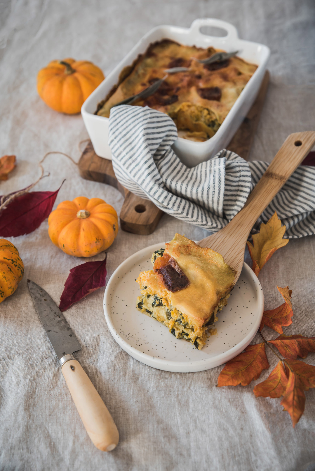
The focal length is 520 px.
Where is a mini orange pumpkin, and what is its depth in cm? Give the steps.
Location: (83, 226)
Edges: (48, 230), (117, 223)
Size in pixels = √((117 - 48)² + (230 - 223)²) = 69 px
Real size ≈ 8.3 cm
Distance = focal length · real size / size in pixels = 520 · 8.3 / 69 = 62.6 cm
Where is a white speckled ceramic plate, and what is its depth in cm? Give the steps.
Location: (159, 336)
Edges: (104, 310), (256, 331)
Size in pixels = √((256 - 104)² + (331 - 310)²) = 153 px
Real size ≈ 16.5 cm
Distance = focal length · real size / size in pixels = 520 · 16.5 / 153 = 56.1 cm
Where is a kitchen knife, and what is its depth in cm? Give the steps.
Location: (75, 371)
Edges: (29, 279), (111, 451)
Size in pixels = √((111 - 29)² + (451 - 279)²) = 191 px
Real size ≈ 18.5 cm
Distance = focal length · real size / size in pixels = 520 · 18.5 / 191 = 50.4 cm
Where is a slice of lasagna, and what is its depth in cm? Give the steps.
Location: (186, 289)
Edges: (185, 339), (186, 238)
Size in pixels = √((186 - 185)² + (339 - 238)²) = 101 px
Real size ≈ 10.4 cm
Distance = focal length · real size / size in pixels = 520 · 10.4 / 101 = 53.5 cm
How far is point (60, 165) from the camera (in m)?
0.769
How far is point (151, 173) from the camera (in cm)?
61.2
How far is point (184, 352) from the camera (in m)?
0.537
